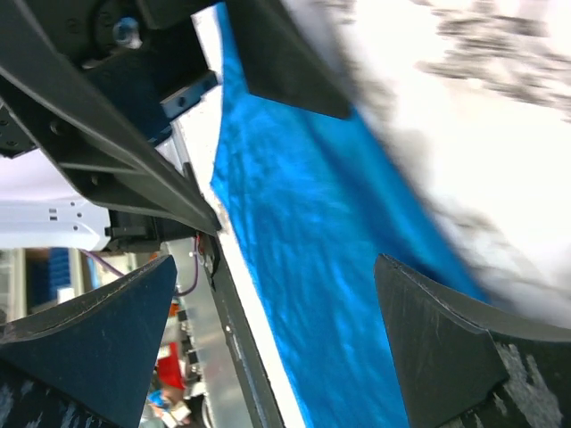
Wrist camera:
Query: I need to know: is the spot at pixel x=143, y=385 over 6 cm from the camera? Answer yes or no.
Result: yes
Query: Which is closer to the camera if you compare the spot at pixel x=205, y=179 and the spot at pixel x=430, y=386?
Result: the spot at pixel x=430, y=386
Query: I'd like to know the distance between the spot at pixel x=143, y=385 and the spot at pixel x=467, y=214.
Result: about 13.0 cm
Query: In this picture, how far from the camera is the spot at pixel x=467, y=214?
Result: about 13.2 cm
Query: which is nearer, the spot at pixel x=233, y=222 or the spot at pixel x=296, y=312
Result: the spot at pixel x=296, y=312
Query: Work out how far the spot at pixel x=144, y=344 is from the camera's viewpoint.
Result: about 11.6 cm
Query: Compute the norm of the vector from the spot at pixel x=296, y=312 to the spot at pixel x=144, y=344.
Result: about 18.4 cm
